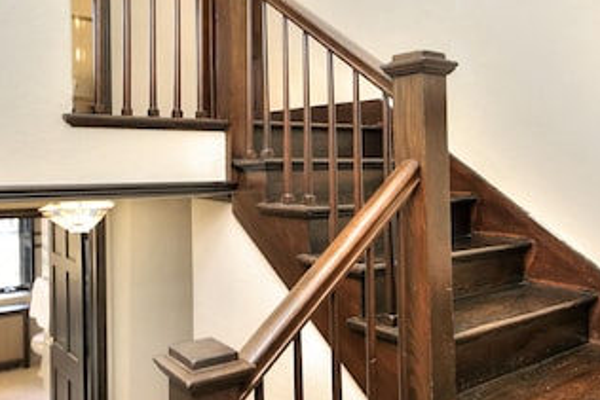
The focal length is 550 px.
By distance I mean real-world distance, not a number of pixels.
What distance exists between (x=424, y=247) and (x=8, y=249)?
7422mm

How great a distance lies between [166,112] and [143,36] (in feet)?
2.01

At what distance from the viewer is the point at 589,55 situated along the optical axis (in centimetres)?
212

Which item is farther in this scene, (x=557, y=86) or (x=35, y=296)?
(x=35, y=296)

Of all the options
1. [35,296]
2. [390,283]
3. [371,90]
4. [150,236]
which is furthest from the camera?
[35,296]

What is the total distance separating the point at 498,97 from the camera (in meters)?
2.39

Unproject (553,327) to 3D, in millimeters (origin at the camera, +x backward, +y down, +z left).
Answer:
(-1888, 412, -807)

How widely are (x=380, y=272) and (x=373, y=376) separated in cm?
42

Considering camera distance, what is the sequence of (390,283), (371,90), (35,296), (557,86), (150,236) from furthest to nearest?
(35,296) > (150,236) > (371,90) > (557,86) > (390,283)

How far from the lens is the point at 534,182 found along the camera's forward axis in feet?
7.51

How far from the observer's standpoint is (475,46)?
246 cm

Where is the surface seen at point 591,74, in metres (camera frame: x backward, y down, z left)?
(-2.12, -0.45, -1.03)

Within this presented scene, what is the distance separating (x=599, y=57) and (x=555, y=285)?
0.84 meters

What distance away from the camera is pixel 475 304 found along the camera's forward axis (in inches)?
75.5

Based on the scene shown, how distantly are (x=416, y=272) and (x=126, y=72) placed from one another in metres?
1.31

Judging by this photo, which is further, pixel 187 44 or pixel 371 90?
pixel 187 44

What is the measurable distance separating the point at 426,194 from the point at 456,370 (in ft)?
1.68

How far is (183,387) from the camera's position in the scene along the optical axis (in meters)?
0.95

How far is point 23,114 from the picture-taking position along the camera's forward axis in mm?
1859

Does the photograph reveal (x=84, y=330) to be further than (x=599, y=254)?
Yes

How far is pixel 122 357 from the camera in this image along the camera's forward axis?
3.87 metres

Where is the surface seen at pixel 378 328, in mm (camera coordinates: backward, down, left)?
(-1567, 358, -210)

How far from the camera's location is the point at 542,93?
226 cm
